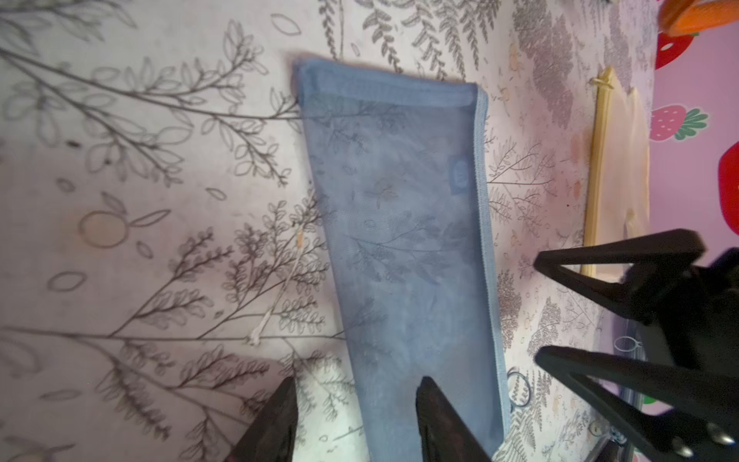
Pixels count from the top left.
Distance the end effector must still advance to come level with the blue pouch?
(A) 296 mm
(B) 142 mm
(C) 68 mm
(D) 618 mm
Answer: (C) 68 mm
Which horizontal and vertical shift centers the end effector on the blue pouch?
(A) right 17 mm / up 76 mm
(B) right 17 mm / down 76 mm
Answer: (A) right 17 mm / up 76 mm
